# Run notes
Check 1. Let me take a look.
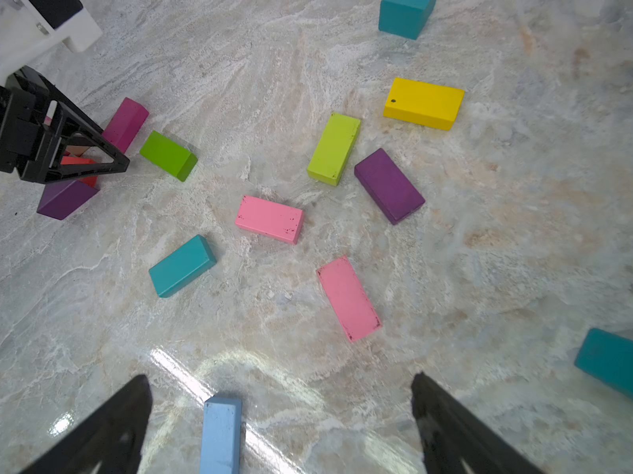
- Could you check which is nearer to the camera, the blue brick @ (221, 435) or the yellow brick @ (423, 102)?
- The blue brick, I think.
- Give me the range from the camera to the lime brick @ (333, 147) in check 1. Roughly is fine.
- It's 252 mm away.
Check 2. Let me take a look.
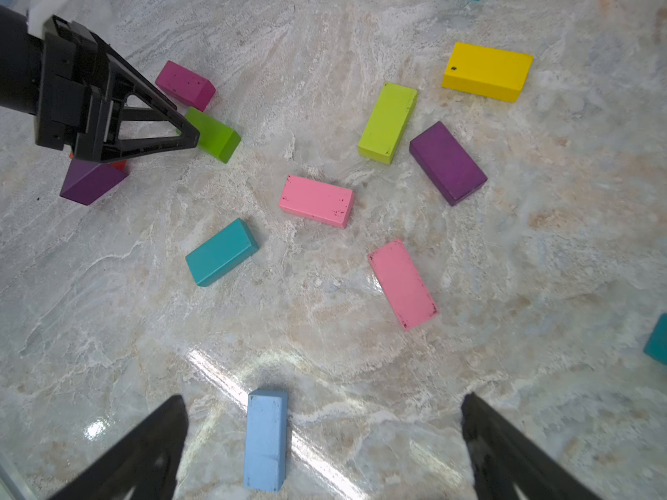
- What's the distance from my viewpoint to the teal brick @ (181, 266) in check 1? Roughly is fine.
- Approximately 240 mm.
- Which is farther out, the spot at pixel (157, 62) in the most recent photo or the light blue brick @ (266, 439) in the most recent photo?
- The spot at pixel (157, 62) in the most recent photo sits farther back.
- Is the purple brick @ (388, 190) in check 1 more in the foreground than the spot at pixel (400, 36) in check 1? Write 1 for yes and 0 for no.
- 1
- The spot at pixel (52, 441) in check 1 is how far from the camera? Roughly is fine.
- Close to 227 mm.
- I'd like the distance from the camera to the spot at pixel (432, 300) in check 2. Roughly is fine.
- Approximately 206 mm.
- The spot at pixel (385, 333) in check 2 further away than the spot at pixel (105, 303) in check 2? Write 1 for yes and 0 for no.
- 0
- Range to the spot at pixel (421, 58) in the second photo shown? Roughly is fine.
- 259 mm.
